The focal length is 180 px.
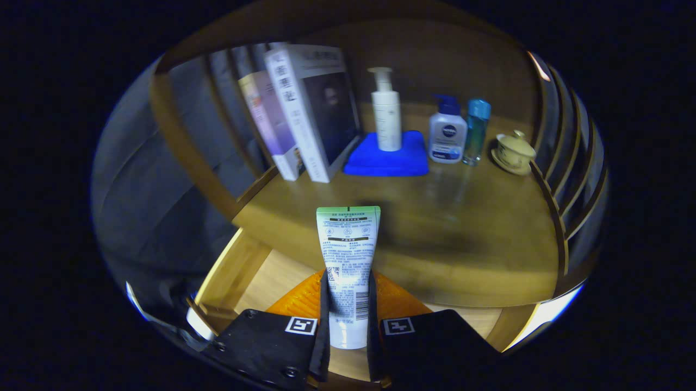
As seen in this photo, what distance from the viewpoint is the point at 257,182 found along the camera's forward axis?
0.31m

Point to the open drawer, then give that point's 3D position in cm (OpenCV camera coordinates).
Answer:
(240,271), at (-22.2, 15.4, 27.5)

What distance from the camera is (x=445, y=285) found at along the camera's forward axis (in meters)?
0.14

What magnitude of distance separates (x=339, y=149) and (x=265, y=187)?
6.61 inches

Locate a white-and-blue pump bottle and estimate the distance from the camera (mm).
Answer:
(447, 133), 231 mm

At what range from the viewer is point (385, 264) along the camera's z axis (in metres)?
0.18

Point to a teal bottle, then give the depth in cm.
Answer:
(477, 130), 20.8 cm

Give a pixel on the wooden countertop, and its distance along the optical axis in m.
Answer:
(435, 234), 0.191 m

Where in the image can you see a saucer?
[514, 152]

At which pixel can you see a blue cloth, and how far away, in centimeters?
[389,155], 28.9 centimeters

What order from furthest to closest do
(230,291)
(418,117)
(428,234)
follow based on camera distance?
(418,117) > (230,291) > (428,234)

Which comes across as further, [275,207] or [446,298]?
[275,207]

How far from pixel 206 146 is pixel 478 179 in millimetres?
959

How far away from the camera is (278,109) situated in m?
0.22

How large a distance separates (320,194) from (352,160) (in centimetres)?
8.5

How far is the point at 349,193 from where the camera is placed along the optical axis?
0.27 m

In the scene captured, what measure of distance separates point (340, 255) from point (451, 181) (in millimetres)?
221

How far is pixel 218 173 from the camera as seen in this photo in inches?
25.88

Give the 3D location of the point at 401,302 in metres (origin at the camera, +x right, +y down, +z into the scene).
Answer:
(0.028, 0.065, 0.084)

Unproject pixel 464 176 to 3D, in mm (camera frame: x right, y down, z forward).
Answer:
(184, -51, 252)

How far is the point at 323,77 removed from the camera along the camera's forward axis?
0.644ft

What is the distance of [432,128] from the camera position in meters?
0.24

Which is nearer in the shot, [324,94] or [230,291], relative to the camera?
[324,94]
